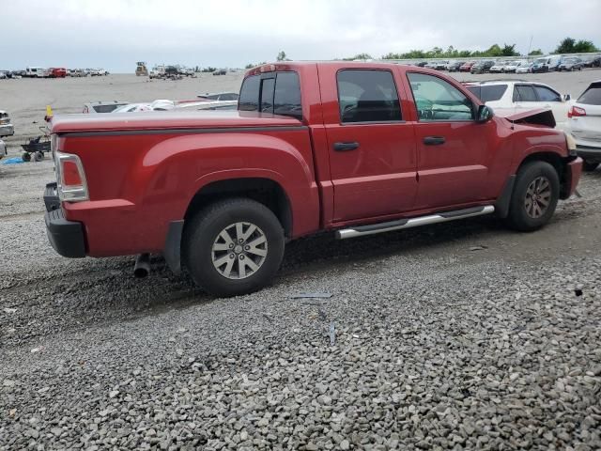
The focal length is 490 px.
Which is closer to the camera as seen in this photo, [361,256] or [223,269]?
[223,269]

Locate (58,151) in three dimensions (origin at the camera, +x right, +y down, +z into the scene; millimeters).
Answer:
(-1710, -521, 3498)

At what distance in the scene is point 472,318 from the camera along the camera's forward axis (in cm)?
359

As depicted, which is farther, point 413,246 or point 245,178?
point 413,246

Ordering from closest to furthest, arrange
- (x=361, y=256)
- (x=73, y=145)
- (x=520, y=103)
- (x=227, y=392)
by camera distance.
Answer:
(x=227, y=392), (x=73, y=145), (x=361, y=256), (x=520, y=103)

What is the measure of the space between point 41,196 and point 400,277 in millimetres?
7194

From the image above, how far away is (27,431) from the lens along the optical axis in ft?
8.45

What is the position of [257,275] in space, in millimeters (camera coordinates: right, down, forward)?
(-367, 432, 4254)

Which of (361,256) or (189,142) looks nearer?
(189,142)

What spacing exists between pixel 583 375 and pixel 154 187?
121 inches

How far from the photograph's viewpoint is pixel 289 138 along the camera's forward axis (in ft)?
13.8

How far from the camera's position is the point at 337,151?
4.44 meters

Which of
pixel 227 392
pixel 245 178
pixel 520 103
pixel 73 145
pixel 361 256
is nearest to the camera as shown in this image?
pixel 227 392

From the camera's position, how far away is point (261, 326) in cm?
361

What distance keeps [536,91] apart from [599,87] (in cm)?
248

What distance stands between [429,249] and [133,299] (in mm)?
3118

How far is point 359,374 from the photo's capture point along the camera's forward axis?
2959 millimetres

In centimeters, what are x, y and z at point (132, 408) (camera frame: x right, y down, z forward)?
(-93, 101, 273)

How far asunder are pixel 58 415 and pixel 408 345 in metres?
2.12

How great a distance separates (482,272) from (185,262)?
2676 millimetres

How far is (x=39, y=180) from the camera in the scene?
35.1 feet

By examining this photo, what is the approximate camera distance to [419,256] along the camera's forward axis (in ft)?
17.0

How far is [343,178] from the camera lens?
14.9 ft
